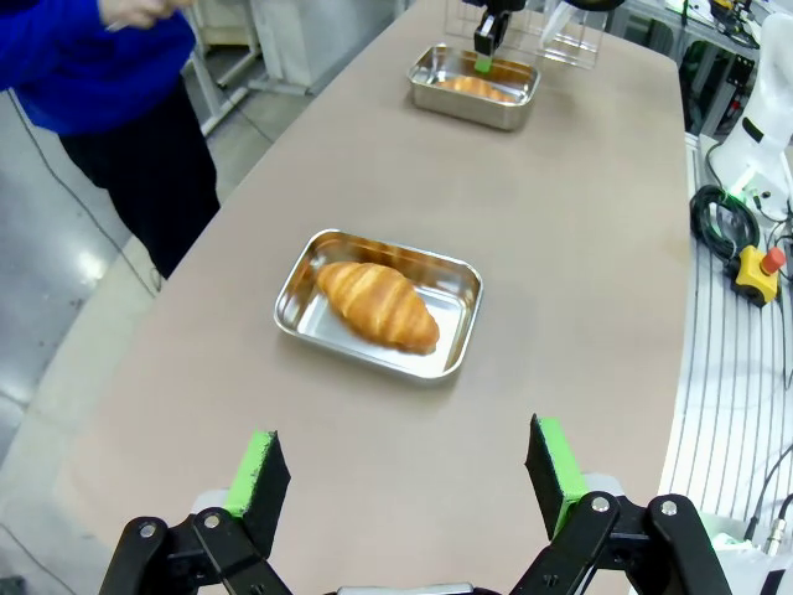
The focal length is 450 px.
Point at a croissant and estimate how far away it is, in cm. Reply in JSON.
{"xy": [373, 296], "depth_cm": 43.4}
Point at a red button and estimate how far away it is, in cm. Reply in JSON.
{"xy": [772, 263], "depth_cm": 55.6}
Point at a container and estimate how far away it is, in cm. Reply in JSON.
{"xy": [447, 284], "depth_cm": 47.1}
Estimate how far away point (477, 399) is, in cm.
42.8
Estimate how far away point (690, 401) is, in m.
0.549
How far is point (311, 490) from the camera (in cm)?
38.8
